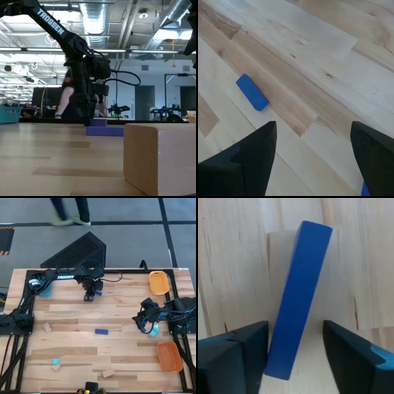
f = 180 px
1. dist the point at 393,316 to the dark blue oblong block seen at 298,295? No need to be exact.
approximately 6 centimetres
2. The point at 393,316 is it farther from camera than the point at 254,353? True or false?
true
3. Looking at this photo, what's the depth of the dark blue oblong block seen at 298,295? No need to be exact.
approximately 9 centimetres
4. So how far is the point at 308,230 from the point at 280,205? No need to be exact.
approximately 3 centimetres
5. So how far away from us is the point at 308,230 in this picture? No need to be exact.
approximately 8 centimetres
6. I want to know how far the point at 215,232 is from the camera. No need to be exact.
approximately 10 centimetres
7. From the camera, how far is the point at 356,317? No need to be exact.
approximately 11 centimetres
